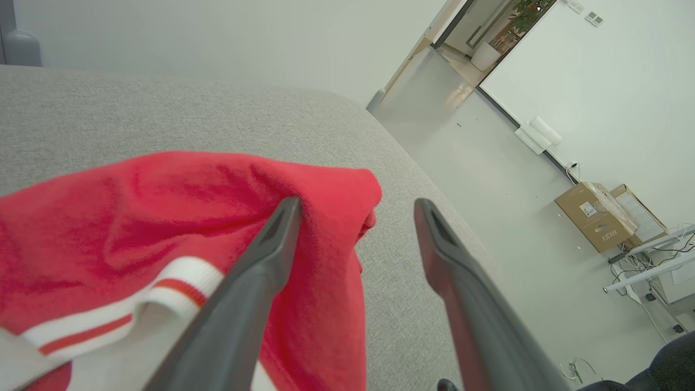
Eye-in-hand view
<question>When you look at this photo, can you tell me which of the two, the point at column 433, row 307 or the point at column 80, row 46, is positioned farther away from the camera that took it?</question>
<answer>point at column 80, row 46</answer>
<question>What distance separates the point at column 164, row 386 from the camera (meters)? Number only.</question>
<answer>0.05</answer>
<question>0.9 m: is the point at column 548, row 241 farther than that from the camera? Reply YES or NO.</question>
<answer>YES.</answer>
